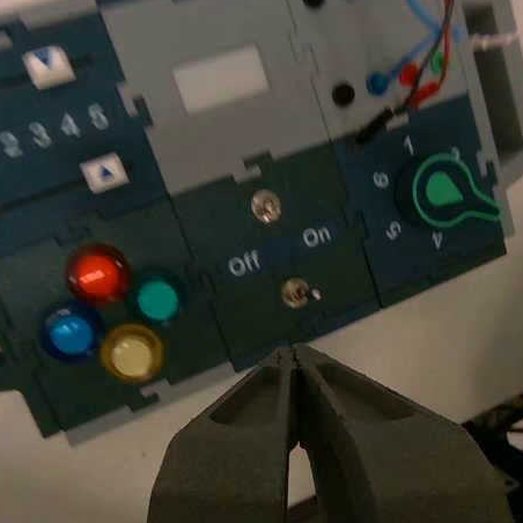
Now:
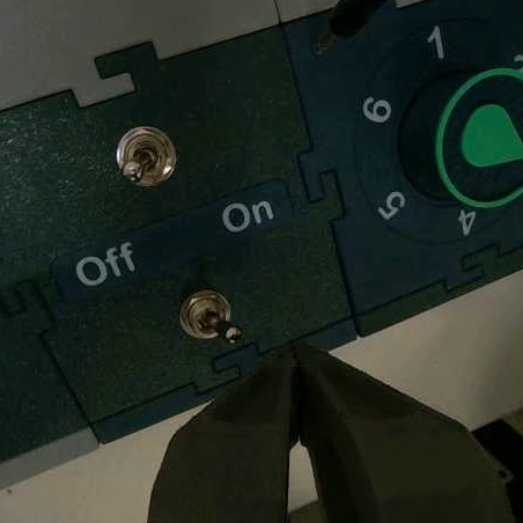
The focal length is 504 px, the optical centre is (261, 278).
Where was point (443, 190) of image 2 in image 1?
[419, 217]
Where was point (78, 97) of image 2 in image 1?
[235, 179]
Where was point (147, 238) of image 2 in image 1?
[265, 248]
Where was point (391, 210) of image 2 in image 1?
[393, 232]
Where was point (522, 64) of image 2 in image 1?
[453, 151]
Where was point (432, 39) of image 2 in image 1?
[406, 143]
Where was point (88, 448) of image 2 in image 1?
[228, 374]
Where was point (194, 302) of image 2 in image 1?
[290, 284]
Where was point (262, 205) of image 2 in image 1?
[323, 230]
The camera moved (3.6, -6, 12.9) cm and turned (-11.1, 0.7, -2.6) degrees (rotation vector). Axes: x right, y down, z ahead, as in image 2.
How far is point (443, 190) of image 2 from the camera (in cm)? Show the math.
Same point in image 1: (419, 217)
Lens distortion: small
Without the rotation = (419, 217) rotated by (11.1, -0.7, 2.6) degrees = (424, 122)
Shift in y = 122 - 190 = -68 px
Pixels from centre = 122 - 278 = -156 px
Depth = (focal length · move down - pixels from centre · move ahead) / shift = (504 · (-6) - (-156) · 12.9) / (-68) = (-3024 - (-2012.4)) / (-68) = -1011.6 / (-68) = 14.9 cm
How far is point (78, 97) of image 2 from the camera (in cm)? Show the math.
Same point in image 1: (235, 179)
Lens distortion: small
Without the rotation = (235, 179) rotated by (11.1, -0.7, 2.6) degrees = (234, 71)
Shift in x = 234 - 78 = 156 px
Pixels from centre = 234 - 261 = -27 px
Depth = (focal length · move right - pixels from centre · move ahead) / shift = (504 · 3.6 - (-27) · 12.9) / 156 = (1814.4 - (-348.3)) / 156 = 2162.7 / 156 = 13.9 cm
